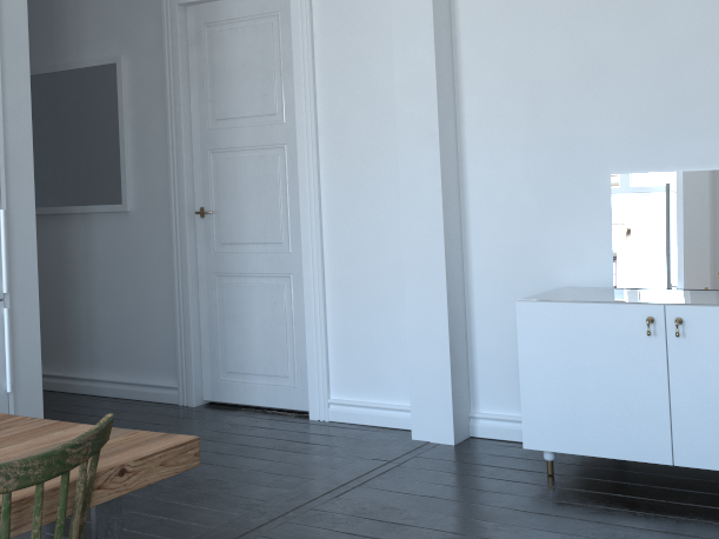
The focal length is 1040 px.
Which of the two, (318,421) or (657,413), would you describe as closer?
(657,413)

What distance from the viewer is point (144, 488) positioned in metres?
4.45

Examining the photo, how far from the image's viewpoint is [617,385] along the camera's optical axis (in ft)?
13.9

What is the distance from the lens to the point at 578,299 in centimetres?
629

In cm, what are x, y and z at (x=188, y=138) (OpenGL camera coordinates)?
(-100, 77, -599)

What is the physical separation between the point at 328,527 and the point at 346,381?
169 cm

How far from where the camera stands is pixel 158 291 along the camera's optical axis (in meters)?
6.18

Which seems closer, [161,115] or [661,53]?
[661,53]

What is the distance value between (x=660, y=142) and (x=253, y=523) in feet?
7.75

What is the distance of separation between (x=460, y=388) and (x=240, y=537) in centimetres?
163

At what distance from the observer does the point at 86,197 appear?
639 centimetres

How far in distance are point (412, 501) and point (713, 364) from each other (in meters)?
1.25

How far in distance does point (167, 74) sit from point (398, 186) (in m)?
1.65

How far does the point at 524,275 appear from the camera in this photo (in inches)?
197

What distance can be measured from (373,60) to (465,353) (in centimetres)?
154

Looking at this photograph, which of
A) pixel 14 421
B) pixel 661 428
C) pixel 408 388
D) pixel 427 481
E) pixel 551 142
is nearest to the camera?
pixel 14 421

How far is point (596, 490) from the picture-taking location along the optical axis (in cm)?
430

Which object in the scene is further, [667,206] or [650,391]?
[667,206]

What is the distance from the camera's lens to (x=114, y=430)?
93.1 inches

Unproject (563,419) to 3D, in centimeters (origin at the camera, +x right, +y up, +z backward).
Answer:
(82, -60, -438)

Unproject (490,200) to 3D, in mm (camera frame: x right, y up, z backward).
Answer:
(624, 335, -5044)

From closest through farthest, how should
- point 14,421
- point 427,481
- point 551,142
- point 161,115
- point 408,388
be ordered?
point 14,421 → point 427,481 → point 551,142 → point 408,388 → point 161,115

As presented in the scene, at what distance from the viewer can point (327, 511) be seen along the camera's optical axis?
409 centimetres
